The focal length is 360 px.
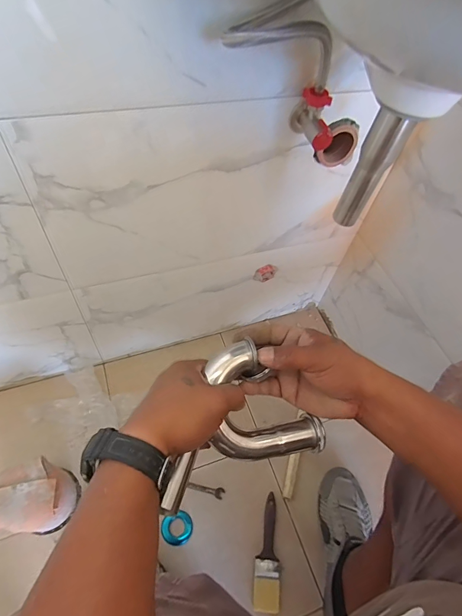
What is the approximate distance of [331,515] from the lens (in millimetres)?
688

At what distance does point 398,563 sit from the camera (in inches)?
18.64

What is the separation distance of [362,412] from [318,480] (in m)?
0.492

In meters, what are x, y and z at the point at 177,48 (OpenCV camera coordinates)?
(-0.056, -0.273, 0.379)

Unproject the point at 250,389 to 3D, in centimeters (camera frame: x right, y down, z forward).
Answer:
(2.1, 8.5, 37.5)

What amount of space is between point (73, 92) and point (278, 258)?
51.9cm

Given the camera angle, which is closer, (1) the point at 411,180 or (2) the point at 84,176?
(2) the point at 84,176

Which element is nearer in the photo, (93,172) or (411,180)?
(93,172)

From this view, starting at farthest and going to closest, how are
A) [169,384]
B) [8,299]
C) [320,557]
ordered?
[320,557]
[8,299]
[169,384]

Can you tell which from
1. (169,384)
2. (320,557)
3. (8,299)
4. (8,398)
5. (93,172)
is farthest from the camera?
(8,398)

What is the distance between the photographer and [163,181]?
508mm

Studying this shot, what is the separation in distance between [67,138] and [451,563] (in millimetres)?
656

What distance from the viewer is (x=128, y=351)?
859mm

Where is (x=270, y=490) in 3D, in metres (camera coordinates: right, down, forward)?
(0.084, 0.387, 0.753)

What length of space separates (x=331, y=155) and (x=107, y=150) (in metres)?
0.355

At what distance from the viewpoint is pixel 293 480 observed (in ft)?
2.466

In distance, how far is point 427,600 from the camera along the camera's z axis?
0.967ft

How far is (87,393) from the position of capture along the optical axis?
79.0 cm

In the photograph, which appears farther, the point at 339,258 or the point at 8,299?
the point at 339,258

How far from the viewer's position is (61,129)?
408mm

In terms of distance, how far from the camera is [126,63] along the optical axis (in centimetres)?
37.7

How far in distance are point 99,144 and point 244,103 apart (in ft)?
0.627

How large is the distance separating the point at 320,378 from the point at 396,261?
0.462 meters
